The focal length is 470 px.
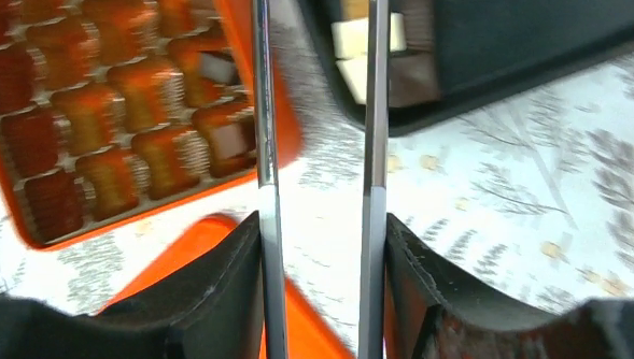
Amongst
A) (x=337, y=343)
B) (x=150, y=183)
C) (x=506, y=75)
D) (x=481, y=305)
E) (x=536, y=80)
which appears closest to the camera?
(x=481, y=305)

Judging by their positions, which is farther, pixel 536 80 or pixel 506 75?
pixel 506 75

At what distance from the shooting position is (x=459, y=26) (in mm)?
268

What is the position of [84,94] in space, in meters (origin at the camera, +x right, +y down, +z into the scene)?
(-0.148, -0.055, 0.296)

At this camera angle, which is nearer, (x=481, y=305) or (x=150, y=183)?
(x=481, y=305)

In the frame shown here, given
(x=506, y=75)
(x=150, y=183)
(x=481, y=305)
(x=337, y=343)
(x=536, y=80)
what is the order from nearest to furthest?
(x=481, y=305)
(x=536, y=80)
(x=506, y=75)
(x=150, y=183)
(x=337, y=343)

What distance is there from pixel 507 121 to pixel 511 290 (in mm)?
104

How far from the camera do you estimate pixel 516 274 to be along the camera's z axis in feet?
0.928

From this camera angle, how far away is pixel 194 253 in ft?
1.061

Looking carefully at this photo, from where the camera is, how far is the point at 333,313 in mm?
314

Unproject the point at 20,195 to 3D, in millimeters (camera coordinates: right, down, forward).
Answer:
(-189, 10, 299)

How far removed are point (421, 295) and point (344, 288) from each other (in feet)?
0.766

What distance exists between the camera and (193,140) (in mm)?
284

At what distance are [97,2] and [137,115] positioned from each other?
0.232 ft

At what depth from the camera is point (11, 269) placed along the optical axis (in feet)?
1.225

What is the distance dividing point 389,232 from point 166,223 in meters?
0.248

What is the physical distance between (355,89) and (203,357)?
0.700 ft

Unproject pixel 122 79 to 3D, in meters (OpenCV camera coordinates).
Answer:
(-0.119, -0.062, 0.284)

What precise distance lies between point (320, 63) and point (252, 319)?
0.191 metres

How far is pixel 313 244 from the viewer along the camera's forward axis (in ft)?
1.019

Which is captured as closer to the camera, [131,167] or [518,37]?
[518,37]

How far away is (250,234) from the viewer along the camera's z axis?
12.0 centimetres

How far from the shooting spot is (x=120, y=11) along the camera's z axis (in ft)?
0.940
